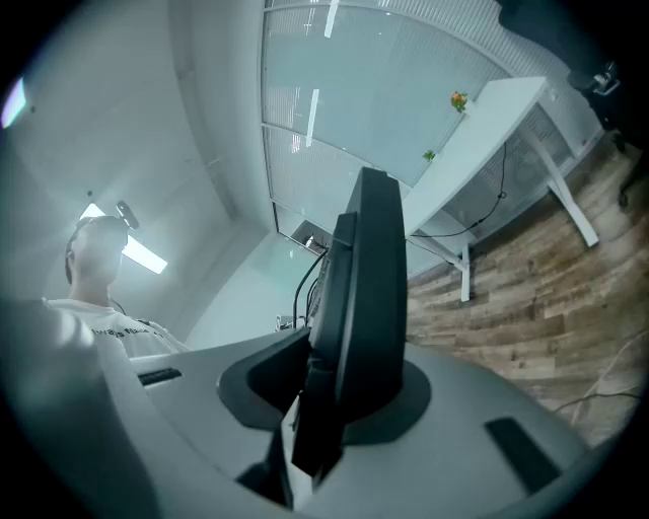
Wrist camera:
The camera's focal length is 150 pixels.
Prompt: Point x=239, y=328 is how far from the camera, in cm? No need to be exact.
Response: 234 centimetres or so.

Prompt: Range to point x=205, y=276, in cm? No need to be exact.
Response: Point x=205, y=276 sits about 260 centimetres away.

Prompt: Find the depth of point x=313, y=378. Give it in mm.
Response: Somewhere near 62 millimetres.

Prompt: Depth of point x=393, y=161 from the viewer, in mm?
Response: Approximately 983 millimetres.

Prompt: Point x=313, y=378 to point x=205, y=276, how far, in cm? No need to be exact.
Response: Approximately 349 centimetres.

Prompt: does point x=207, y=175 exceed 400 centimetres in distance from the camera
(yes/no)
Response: no

